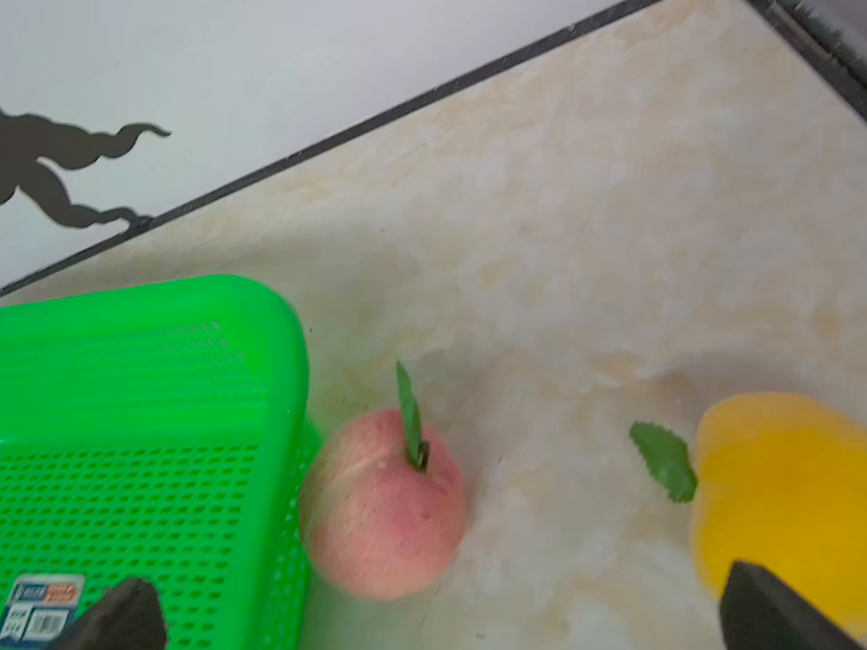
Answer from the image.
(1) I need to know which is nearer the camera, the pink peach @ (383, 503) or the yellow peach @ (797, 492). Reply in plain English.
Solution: Between the pink peach @ (383, 503) and the yellow peach @ (797, 492), the one that comes first in depth is the yellow peach.
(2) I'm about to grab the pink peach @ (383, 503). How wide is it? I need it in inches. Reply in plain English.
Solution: The pink peach @ (383, 503) is approximately 2.8 inches in width.
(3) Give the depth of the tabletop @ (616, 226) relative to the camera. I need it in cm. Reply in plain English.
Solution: In this image, the depth of the tabletop @ (616, 226) is roughly 35.1 centimeters.
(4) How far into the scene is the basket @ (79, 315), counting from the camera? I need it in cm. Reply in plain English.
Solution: The basket @ (79, 315) appears at a camera distance of 31.7 centimeters.
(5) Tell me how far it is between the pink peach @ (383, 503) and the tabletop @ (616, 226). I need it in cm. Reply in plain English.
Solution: The 3D distance between the pink peach @ (383, 503) and the tabletop @ (616, 226) comes to 20.8 centimeters.
